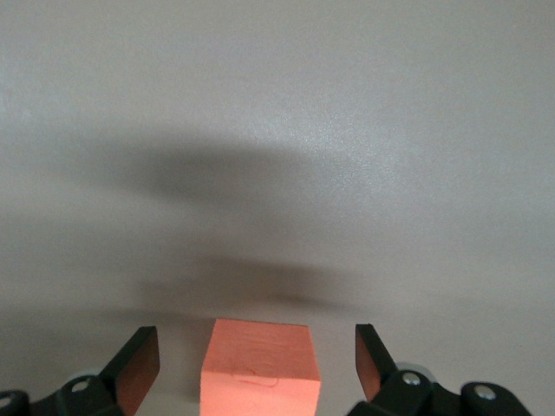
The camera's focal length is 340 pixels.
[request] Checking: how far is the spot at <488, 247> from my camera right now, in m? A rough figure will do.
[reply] 0.22
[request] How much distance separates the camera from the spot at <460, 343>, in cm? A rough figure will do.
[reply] 23
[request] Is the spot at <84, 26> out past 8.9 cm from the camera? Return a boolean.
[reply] True
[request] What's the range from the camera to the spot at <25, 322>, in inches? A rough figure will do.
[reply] 9
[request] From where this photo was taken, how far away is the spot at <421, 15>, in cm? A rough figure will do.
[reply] 20
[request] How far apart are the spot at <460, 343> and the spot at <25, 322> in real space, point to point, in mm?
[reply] 291
